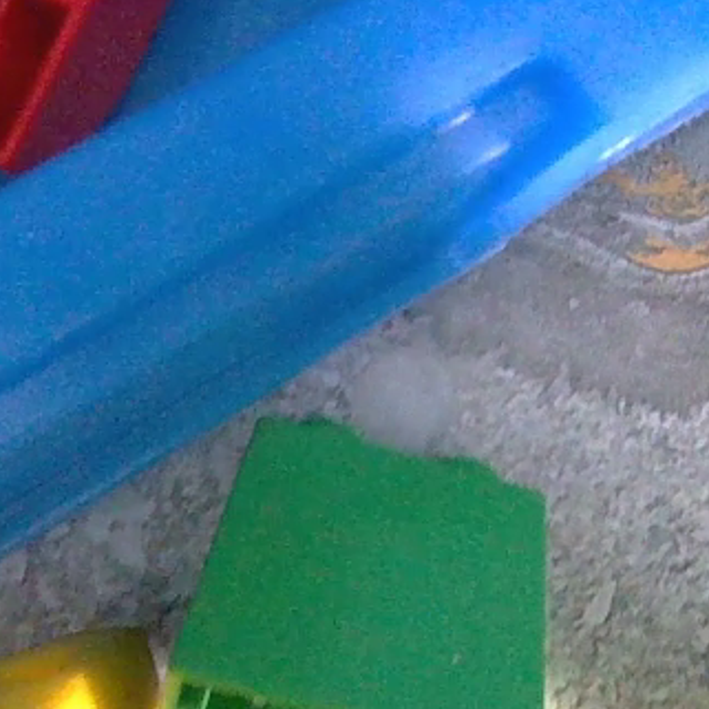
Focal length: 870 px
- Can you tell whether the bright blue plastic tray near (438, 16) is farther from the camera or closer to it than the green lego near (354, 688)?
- Closer
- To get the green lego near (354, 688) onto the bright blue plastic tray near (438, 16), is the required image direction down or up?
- Up
